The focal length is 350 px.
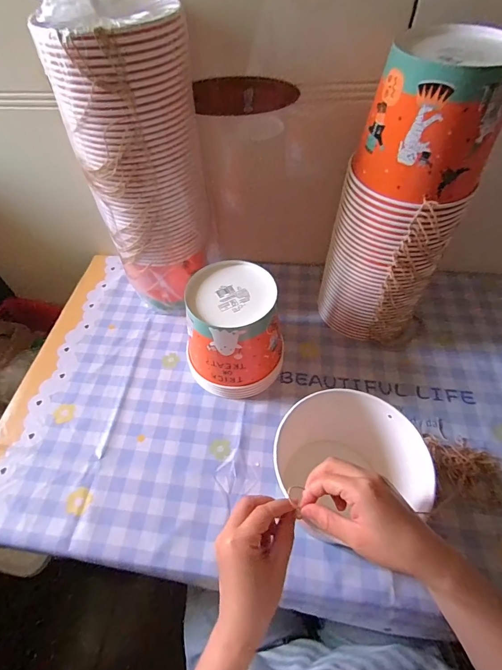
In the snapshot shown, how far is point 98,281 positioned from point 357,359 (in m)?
0.576

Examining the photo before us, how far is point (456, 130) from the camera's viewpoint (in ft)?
1.179

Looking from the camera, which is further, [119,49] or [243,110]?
[243,110]

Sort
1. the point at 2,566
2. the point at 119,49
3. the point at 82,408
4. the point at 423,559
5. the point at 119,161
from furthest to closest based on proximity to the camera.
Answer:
the point at 2,566, the point at 82,408, the point at 119,161, the point at 119,49, the point at 423,559

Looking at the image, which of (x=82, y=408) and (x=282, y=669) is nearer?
(x=282, y=669)

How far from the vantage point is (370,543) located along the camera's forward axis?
0.293 m

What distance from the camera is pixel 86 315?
2.287 feet

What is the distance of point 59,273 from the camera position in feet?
3.625

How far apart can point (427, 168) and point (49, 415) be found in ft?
2.110

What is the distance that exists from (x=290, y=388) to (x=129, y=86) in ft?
1.538

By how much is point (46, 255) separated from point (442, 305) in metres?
1.101

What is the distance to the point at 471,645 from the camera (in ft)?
1.042

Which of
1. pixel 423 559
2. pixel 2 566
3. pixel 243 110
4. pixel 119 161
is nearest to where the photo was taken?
pixel 423 559

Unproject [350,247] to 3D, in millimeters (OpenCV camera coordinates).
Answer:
(153, -137, 540)

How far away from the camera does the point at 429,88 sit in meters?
0.343

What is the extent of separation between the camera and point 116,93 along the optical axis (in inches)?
14.62

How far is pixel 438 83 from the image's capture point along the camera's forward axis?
337mm

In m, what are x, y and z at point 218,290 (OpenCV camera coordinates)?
(-0.049, -0.067, 0.504)

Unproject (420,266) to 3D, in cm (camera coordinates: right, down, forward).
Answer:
(24.3, -9.9, 50.7)

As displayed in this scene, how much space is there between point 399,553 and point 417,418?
0.308m

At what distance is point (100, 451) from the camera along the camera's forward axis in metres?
0.520

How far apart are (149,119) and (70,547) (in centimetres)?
55.2
